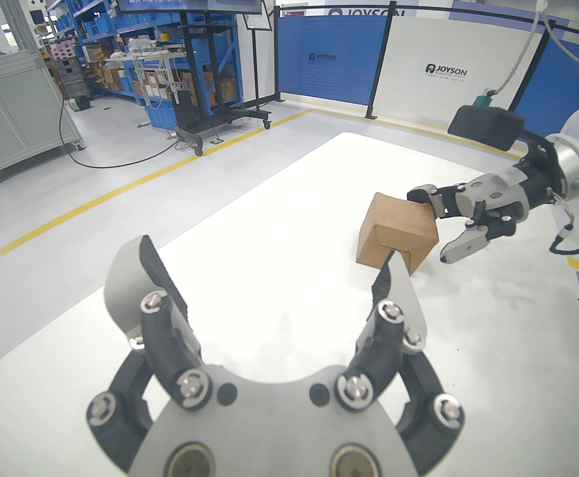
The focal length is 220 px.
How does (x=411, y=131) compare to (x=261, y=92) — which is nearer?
(x=411, y=131)

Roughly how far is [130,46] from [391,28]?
8.640 ft

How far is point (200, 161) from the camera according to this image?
190.8cm

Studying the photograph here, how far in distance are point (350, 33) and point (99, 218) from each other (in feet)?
10.622

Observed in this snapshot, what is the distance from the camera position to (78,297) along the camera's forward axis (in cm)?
90.6

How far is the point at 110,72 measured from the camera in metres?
3.540

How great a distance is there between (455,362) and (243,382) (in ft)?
0.963

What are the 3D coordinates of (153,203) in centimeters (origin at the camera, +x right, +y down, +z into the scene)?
(-83.0, -26.1, 144.1)

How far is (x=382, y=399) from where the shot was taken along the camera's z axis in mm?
208

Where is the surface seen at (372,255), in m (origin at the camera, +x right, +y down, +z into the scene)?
(0.140, 0.019, 0.315)

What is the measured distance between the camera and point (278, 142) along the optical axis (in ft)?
7.287

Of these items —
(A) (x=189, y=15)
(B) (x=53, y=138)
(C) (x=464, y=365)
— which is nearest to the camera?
(C) (x=464, y=365)

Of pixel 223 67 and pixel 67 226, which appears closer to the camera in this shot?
pixel 67 226

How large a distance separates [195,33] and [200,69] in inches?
11.65

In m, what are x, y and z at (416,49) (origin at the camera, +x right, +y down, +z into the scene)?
(1.493, -2.059, 2.135)

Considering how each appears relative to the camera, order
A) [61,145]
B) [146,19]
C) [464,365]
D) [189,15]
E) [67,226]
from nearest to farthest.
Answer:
[464,365]
[67,226]
[189,15]
[61,145]
[146,19]

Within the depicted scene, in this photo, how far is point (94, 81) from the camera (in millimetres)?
3825

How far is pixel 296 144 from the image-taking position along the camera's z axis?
220.3 centimetres

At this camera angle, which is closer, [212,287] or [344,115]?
[212,287]

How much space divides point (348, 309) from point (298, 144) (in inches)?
87.26

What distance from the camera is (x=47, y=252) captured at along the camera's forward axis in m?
1.095

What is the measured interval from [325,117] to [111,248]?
2.871 metres

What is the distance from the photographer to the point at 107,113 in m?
3.132
